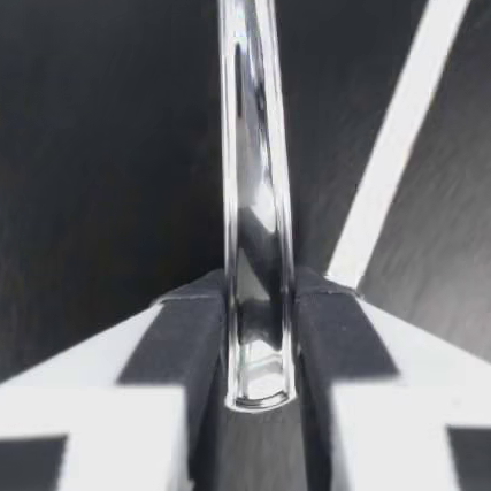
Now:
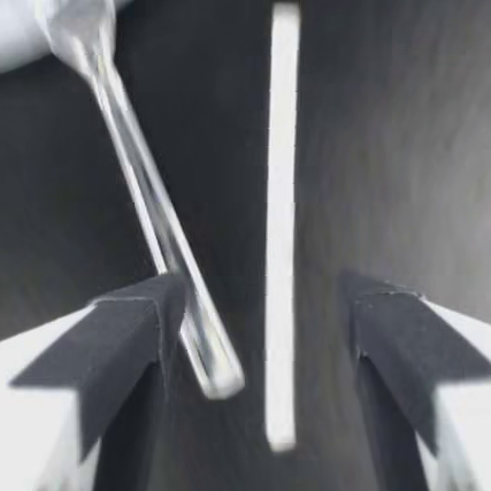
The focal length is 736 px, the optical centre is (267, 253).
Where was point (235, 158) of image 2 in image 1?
[384, 3]
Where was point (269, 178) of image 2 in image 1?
[416, 49]
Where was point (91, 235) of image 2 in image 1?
[157, 30]
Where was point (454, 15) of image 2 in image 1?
out of view
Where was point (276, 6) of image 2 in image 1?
out of view
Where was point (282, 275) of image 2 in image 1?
[384, 185]
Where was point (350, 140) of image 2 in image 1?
out of view
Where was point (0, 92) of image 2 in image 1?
out of view
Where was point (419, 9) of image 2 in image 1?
out of view
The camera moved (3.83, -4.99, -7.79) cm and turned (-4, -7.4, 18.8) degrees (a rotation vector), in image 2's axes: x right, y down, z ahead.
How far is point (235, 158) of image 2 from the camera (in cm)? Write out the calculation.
In image 1: (384, 3)
Lens distortion: small
With the camera's turn undone = (384, 3) rotated by (4, 7.4, -18.8) degrees = (386, -103)
Disparity in y = -103 - 158 = -261 px
Pixels from centre = -103 - 253 = -356 px
Depth = (focal length * move down - pixels from centre * move ahead) / disparity = (736 * (-4.99) - (-356) * (-7.79)) / (-261) = (-3672.64 - 2773.24) / (-261) = -6445.88 / (-261) = 24.7 cm
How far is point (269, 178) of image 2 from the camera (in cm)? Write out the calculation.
In image 1: (416, 49)
Lens distortion: small
With the camera's turn undone = (416, 49) rotated by (4, 7.4, -18.8) degrees = (434, -69)
Disparity in y = -69 - 178 = -247 px
Pixels from centre = -69 - 253 = -322 px
Depth = (focal length * move down - pixels from centre * move ahead) / disparity = (736 * (-4.99) - (-322) * (-7.79)) / (-247) = (-3672.64 - 2508.38) / (-247) = -6181.02 / (-247) = 25.0 cm
